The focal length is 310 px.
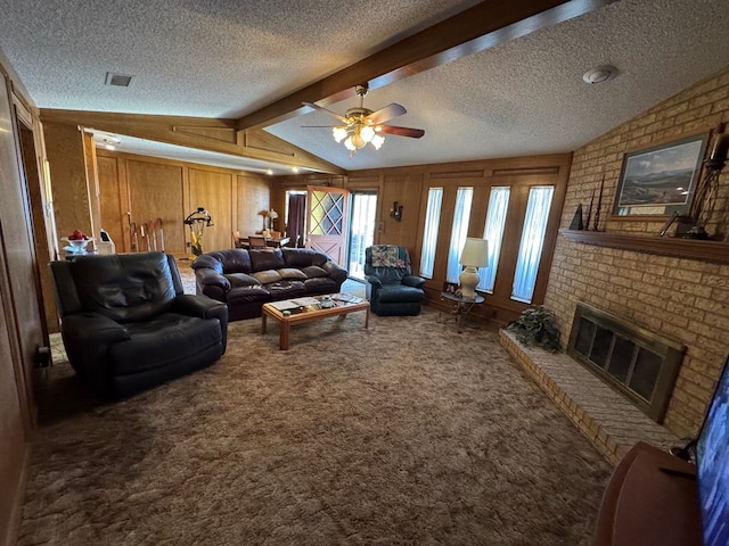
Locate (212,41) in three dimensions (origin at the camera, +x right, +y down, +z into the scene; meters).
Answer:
(-1.07, -1.63, 2.16)

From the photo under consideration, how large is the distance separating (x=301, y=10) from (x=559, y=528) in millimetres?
3175

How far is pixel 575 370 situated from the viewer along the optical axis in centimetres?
284

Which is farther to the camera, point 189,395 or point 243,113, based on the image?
point 243,113

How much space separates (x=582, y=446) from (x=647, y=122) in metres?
2.62

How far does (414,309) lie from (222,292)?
2.59 m

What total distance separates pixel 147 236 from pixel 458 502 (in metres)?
7.61

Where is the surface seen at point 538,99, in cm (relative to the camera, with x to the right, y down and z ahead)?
(153, -153, 271)

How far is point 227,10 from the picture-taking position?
1.84m

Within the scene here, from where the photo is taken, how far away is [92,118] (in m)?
3.56

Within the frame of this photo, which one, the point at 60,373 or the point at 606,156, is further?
the point at 606,156

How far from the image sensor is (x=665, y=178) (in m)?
2.35

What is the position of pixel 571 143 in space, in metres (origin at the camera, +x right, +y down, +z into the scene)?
(2.28, -1.43, 3.39)

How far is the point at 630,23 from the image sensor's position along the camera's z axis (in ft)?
5.77

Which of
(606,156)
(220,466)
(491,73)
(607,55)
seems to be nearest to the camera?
(220,466)

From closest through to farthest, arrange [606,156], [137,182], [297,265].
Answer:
[606,156], [297,265], [137,182]

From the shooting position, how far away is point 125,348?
7.02ft

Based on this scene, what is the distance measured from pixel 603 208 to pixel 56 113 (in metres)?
5.79

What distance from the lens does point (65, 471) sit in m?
1.62

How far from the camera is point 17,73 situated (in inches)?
95.0

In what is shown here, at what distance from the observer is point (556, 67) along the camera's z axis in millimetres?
2262

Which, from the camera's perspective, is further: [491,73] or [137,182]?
[137,182]

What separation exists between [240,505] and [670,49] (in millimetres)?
3582
